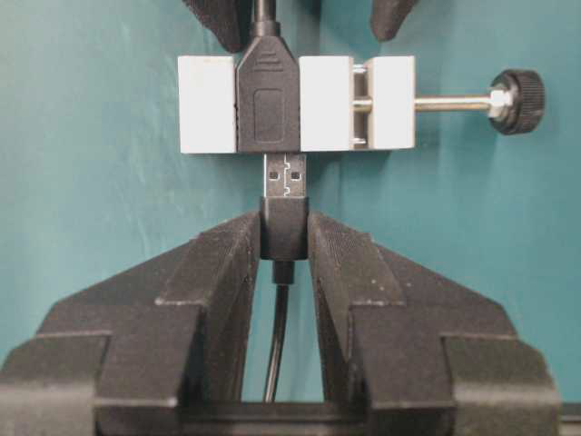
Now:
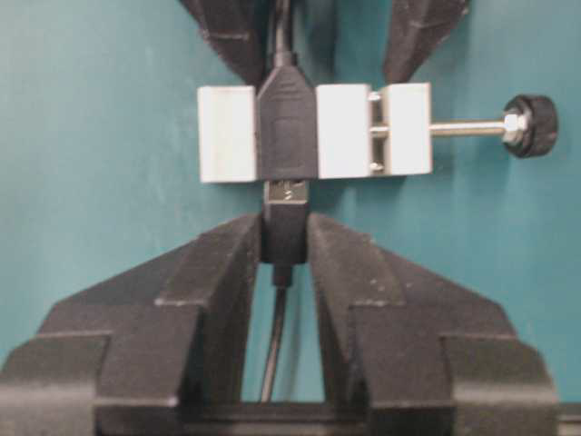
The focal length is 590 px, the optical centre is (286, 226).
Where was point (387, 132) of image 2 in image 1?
[371, 105]
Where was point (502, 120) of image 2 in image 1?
[488, 95]
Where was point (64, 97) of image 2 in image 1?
[39, 68]
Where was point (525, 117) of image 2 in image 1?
[511, 93]
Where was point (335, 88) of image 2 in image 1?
[318, 59]
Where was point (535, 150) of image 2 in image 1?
[520, 127]
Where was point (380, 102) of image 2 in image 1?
[365, 74]
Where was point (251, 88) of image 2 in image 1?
[231, 58]
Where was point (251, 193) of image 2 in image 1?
[233, 168]
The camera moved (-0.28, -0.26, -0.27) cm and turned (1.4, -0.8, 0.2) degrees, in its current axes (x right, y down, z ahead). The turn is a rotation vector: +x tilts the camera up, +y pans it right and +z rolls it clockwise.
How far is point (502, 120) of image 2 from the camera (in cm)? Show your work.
Same point in image 1: (488, 95)
Lens distortion: small
With the camera's turn undone = (488, 95) rotated by (-1.4, 0.8, -0.2) degrees = (496, 109)
Parallax in y = 109 - 120 = -11 px
Pixels from centre = 109 - 226 = -117 px
Depth = (focal length · move down - pixels from centre · move ahead) / parallax = (590 · (-0.26) - (-117) · (-0.27)) / (-11) = (-153.4 - 31.59) / (-11) = -184.99 / (-11) = 16.8 cm
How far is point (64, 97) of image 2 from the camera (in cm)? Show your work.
Same point in image 1: (39, 68)
Lens distortion: small
With the camera's turn undone = (39, 68) rotated by (-1.4, 0.8, -0.2) degrees = (50, 85)
Parallax in x = 50 - 64 = -14 px
Pixels from centre = 50 - 286 = -236 px
Depth = (focal length · move right - pixels from centre · move ahead) / parallax = (590 · (-0.28) - (-236) · (-0.27)) / (-14) = (-165.2 - 63.72) / (-14) = -228.92 / (-14) = 16.4 cm
